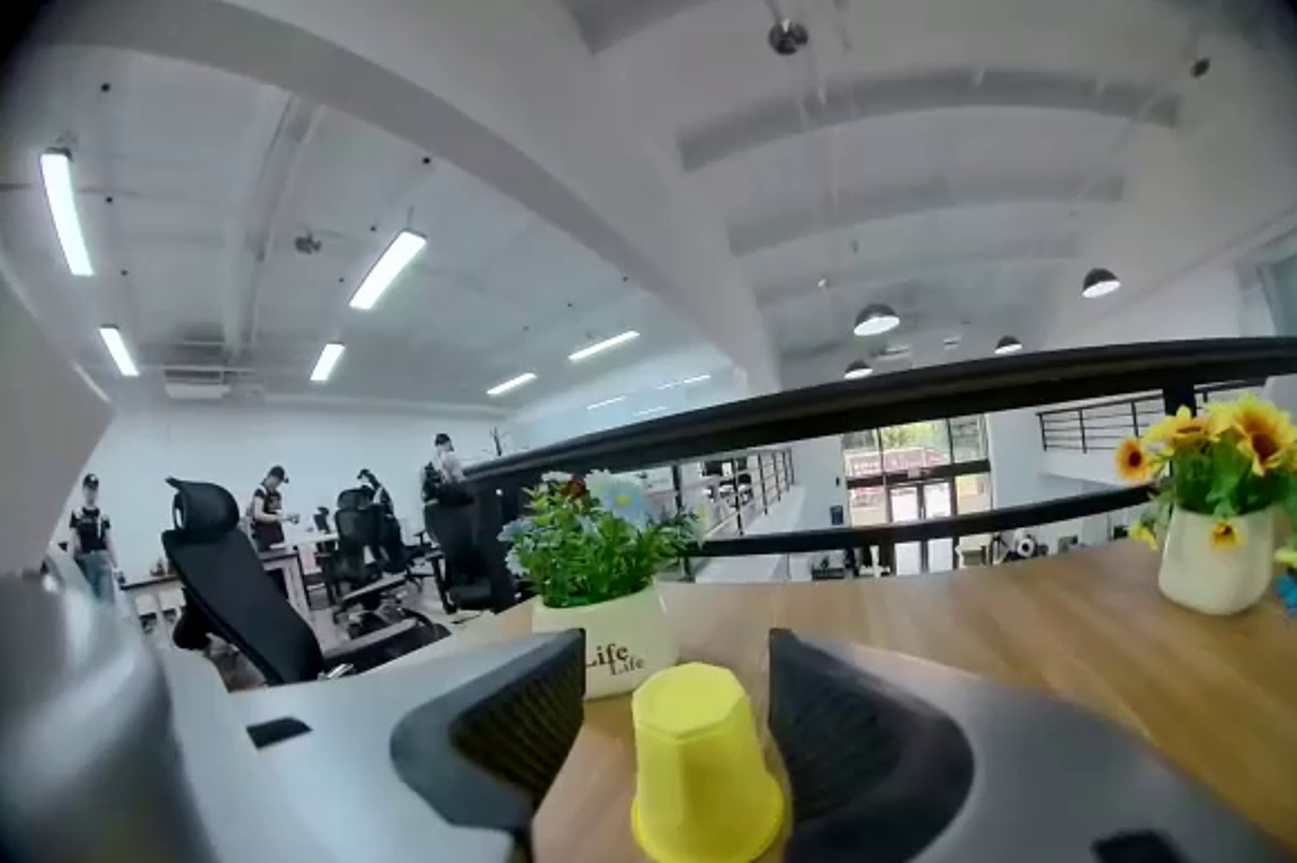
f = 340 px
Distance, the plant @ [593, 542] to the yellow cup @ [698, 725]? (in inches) The distance is about 6.5 inches.
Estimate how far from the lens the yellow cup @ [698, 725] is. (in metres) The yellow cup @ [698, 725] sits about 0.109 metres away.
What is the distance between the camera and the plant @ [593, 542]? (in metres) Around 0.254 metres.
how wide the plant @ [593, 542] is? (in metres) Roughly 0.121 metres.
